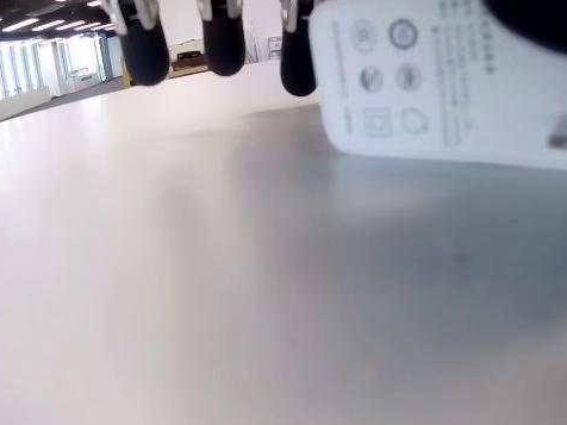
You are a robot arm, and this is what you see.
Camera-to-charger at pixel x=480, y=89 range? [centimetres] Number only.
7.0
I need to know which of point x=375, y=125 and point x=530, y=42 is farther from the camera.
point x=375, y=125
What's the z-distance of point x=315, y=13 from the camera? [centimetres] Number only.
8.3
Tell me the distance from the viewpoint to point x=534, y=110. [centimetres] Number only.
6.5
How far from the charger at pixel x=480, y=89 is point x=341, y=67? [centimetres] Number only.
2.5
From the camera, how far is point x=530, y=102? [centimetres] Number only.
6.5
What depth would a depth sensor at the camera report for point x=315, y=227? [centimetres] Number only.
6.1
Compute the depth of point x=341, y=67 in camera coordinates. [centimetres] Number only.
8.3
